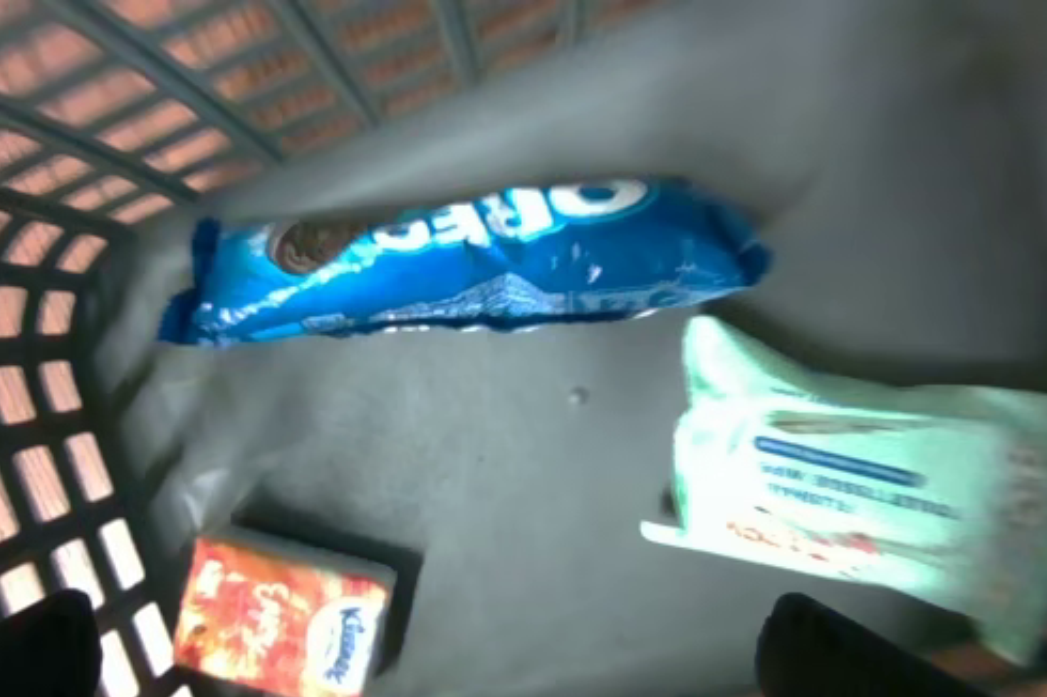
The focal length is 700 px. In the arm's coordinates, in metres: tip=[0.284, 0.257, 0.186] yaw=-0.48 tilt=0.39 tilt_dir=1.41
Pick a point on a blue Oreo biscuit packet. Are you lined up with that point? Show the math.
Blue Oreo biscuit packet: pixel (526, 257)
Where the gripper would land: (480, 439)
Error right in the image ~ 0.015 m
Error up in the image ~ 0.064 m
Image right, in the arm's axes = (cos(yaw), sin(yaw)) = (cos(-0.48), sin(-0.48)) = (0.887, -0.462)
Image up, in the arm's axes = (-sin(yaw), cos(yaw)) = (0.462, 0.887)
Move = error right * image right + error up * image up = 0.015 * (0.887, -0.462) + 0.064 * (0.462, 0.887) = (0.043, 0.050) m
New position = tip + move = (0.284, 0.257) + (0.043, 0.050) = (0.327, 0.307) m
Length of the move = sqrt(0.043**2 + 0.050**2) = 0.066 m
Lined up (within 0.02 m)? 0.066 >= 0.02, so no
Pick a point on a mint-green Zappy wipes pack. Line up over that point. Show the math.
Mint-green Zappy wipes pack: pixel (919, 490)
Where the gripper would land: (480, 439)
Error right in the image ~ 0.135 m
Error up in the image ~ -0.006 m
Image right, in the arm's axes = (cos(yaw), sin(yaw)) = (cos(-0.48), sin(-0.48)) = (0.887, -0.462)
Image up, in the arm's axes = (-sin(yaw), cos(yaw)) = (0.462, 0.887)
Move = error right * image right + error up * image up = 0.135 * (0.887, -0.462) + (-0.006) * (0.462, 0.887) = (0.117, -0.068) m
New position = tip + move = (0.284, 0.257) + (0.117, -0.068) = (0.401, 0.189) m
Length of the move = sqrt(0.117**2 + (-0.068)**2) = 0.135 m
Lined up before the move (within 0.02 m)? 0.135 >= 0.02, so no
